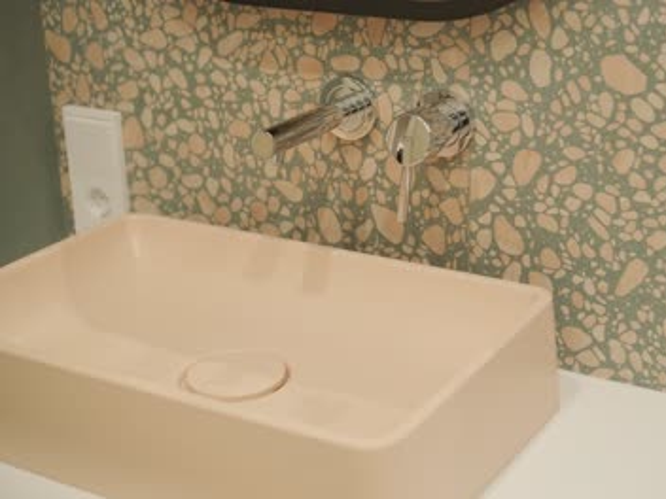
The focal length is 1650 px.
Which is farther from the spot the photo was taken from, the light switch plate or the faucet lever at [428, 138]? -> The light switch plate
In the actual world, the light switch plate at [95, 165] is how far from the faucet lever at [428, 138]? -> 0.43 meters
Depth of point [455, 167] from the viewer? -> 1.43 meters
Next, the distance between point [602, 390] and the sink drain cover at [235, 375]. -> 0.31 meters
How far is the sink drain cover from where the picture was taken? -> 1.40 meters
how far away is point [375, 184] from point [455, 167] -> 0.08 meters
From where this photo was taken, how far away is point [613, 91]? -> 1.34 meters
